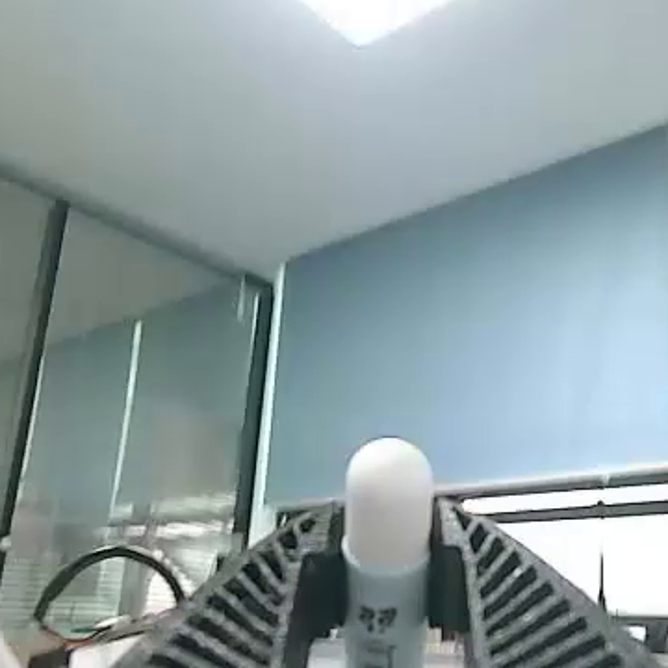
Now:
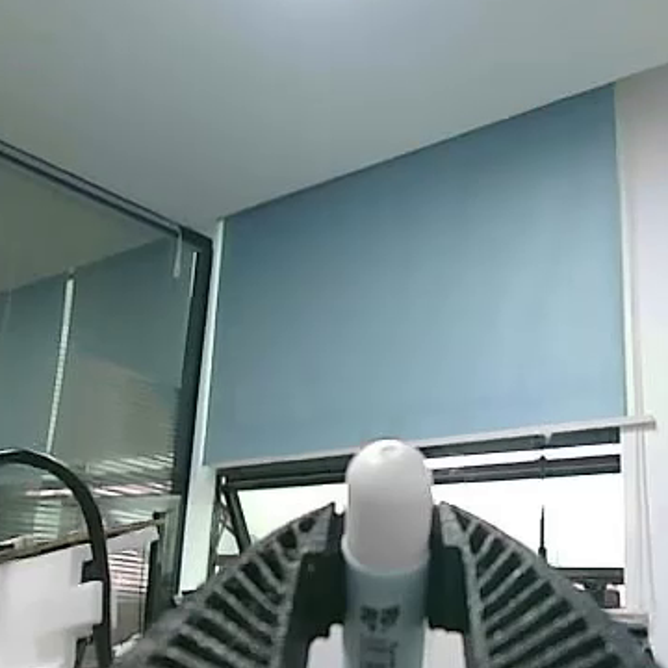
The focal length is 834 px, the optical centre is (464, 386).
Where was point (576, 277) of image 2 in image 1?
[632, 317]
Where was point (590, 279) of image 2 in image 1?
[647, 319]
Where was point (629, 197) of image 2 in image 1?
out of view
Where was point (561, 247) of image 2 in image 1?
[616, 288]
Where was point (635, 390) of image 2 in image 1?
out of view
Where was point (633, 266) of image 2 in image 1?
out of view
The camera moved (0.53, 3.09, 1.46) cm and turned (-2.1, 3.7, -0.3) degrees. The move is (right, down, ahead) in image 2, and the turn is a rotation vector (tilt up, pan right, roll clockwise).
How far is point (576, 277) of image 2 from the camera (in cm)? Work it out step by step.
In image 1: (632, 317)
Lens distortion: small
With the camera's turn undone = (632, 317) rotated by (2.1, -3.7, 0.3) degrees = (578, 288)
Disparity in y = 288 - 277 = 11 px
Pixels from centre = 288 - 386 = -98 px
Depth = (focal length * move down - pixels from centre * move ahead) / disparity = (834 * 3.09 - (-98) * 1.46) / 11 = (2577.06 - (-143.08)) / 11 = 2720.14 / 11 = 247.3 cm
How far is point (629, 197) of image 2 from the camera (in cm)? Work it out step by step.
In image 1: out of view, so can't triangulate
Estimated depth ~ 236.9 cm
